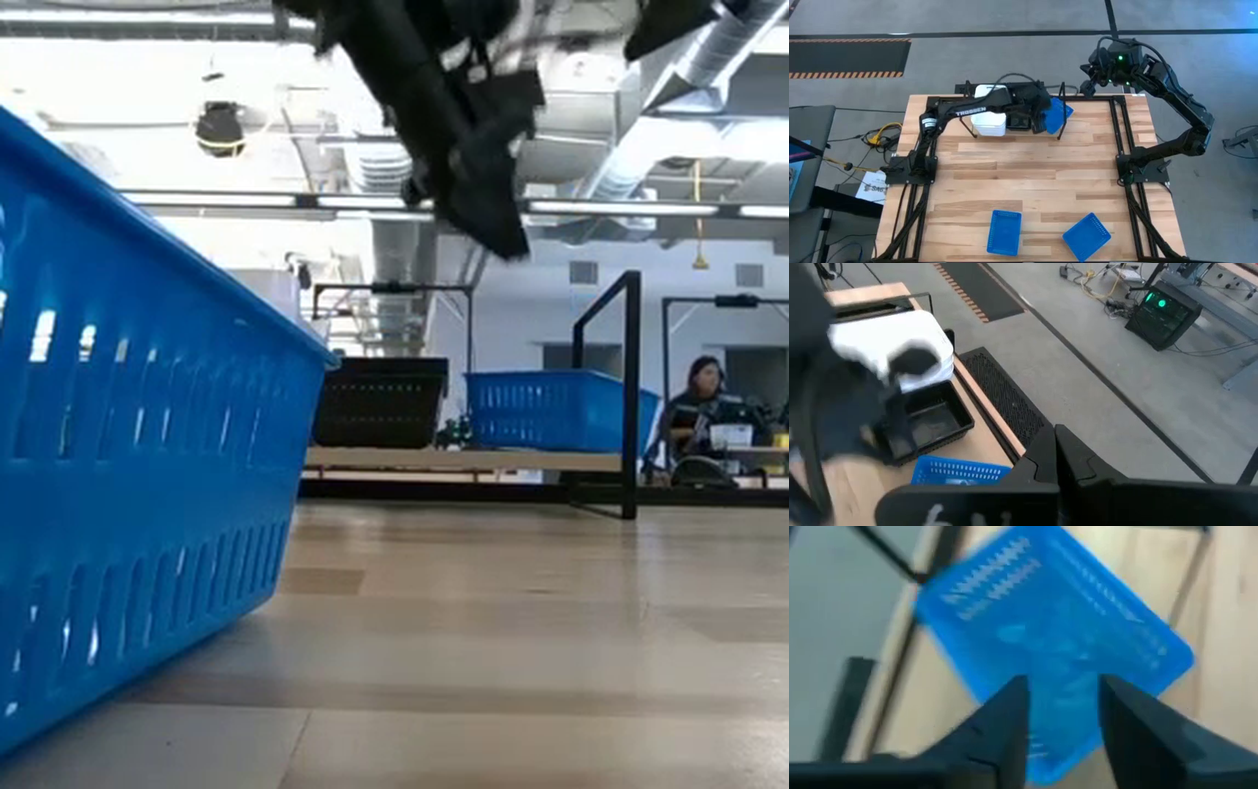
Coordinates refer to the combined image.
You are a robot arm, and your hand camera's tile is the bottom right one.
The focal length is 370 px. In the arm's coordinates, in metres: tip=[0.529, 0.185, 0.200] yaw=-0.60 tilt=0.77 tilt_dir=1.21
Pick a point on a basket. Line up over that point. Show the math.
Basket: pixel (1054, 635)
Spot straight below the gripper: (1099, 744)
Gap right in the image ~ -0.026 m
Gap up in the image ~ 0.078 m
Image right, in the arm's axes = (cos(yaw), sin(yaw)) = (cos(-0.60), sin(-0.60)) = (0.825, -0.565)
Image up, in the arm's axes = (-sin(yaw), cos(yaw)) = (0.565, 0.825)
Move = gap right * image right + gap up * image up = -0.026 * (0.825, -0.565) + 0.078 * (0.565, 0.825) = (0.023, 0.079) m
Target = tip + move = (0.529, 0.185) + (0.023, 0.079) = (0.552, 0.264) m
Length of the move = sqrt(0.023**2 + 0.079**2) = 0.082 m
Lined up to begin with (within 0.02 m)? 0.082 >= 0.02, so no
